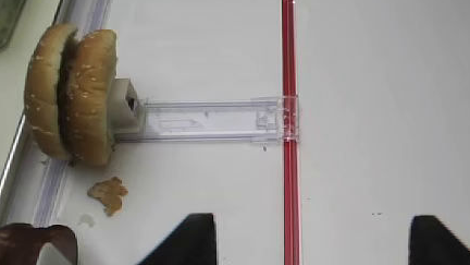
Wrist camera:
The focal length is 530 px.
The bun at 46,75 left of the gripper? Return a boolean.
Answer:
true
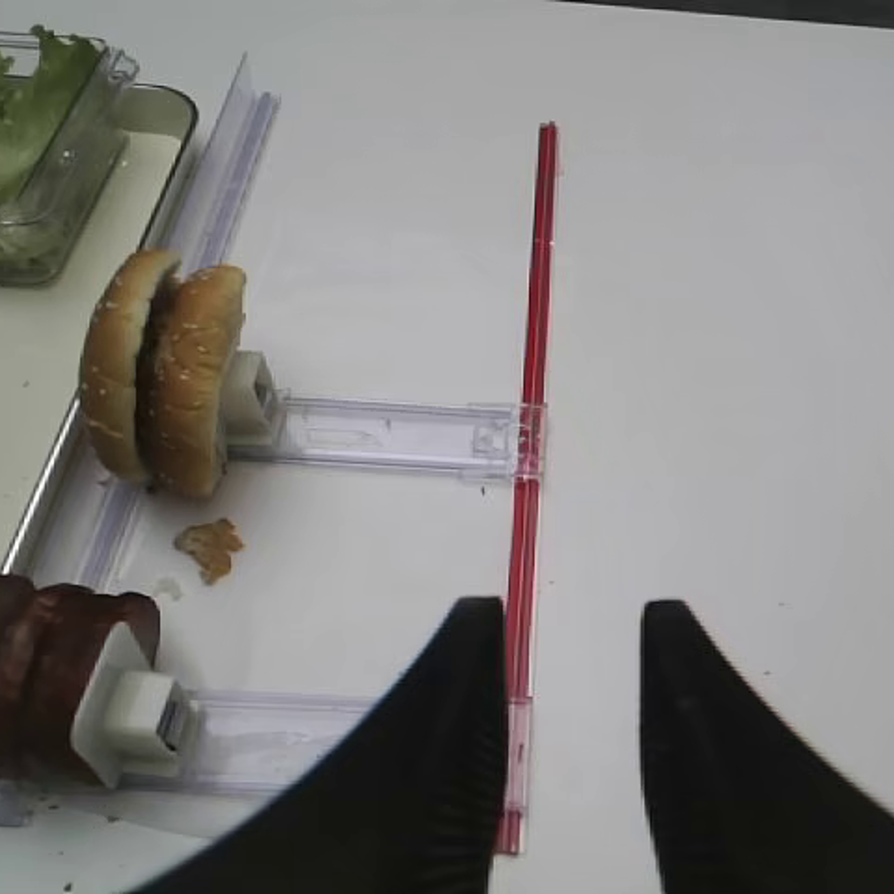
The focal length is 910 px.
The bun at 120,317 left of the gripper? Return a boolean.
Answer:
true
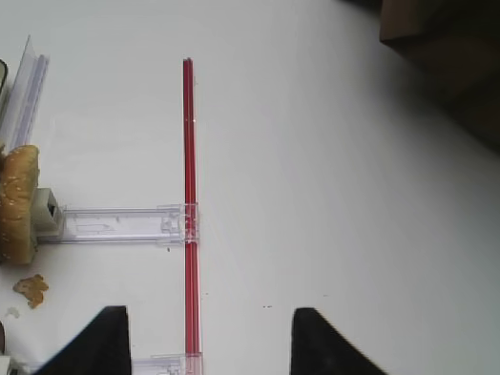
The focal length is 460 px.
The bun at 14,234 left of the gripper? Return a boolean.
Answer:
true
